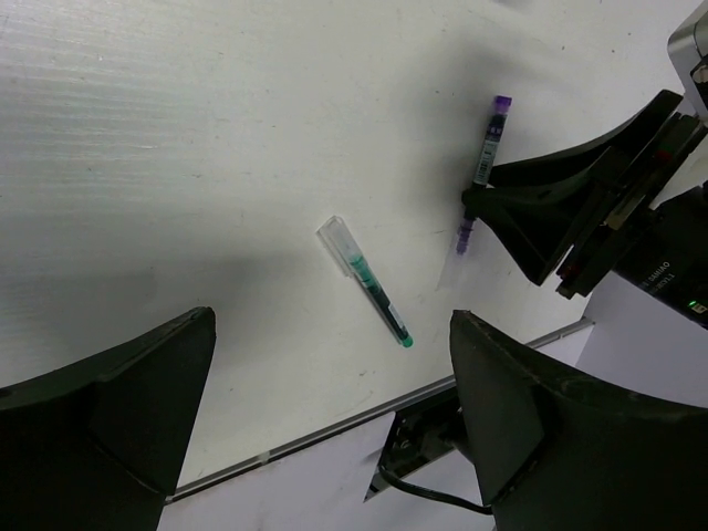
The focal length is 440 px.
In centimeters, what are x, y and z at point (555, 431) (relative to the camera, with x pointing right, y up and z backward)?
(3.6, -2.8, -7.3)

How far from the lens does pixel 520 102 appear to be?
0.984ft

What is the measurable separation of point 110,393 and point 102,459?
12 millimetres

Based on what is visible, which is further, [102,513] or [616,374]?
[616,374]

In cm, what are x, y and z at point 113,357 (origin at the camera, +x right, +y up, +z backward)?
(-5.3, -2.0, -9.8)

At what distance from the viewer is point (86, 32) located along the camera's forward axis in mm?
145

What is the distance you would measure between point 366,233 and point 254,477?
0.617ft

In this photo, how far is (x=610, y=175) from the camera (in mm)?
193

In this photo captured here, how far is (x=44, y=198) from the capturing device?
0.159 metres

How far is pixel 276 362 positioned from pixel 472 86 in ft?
0.685

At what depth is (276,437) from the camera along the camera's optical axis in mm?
302

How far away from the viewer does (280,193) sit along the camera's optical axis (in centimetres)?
21.8

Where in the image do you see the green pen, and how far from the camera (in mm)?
(371, 285), 284 mm

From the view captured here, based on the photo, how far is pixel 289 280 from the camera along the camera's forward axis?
0.247 meters

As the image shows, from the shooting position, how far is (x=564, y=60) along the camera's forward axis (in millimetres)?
310

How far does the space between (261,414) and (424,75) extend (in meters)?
0.228

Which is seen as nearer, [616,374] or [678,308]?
[678,308]

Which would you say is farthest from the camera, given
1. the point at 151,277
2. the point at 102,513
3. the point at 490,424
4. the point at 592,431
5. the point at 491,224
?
the point at 491,224
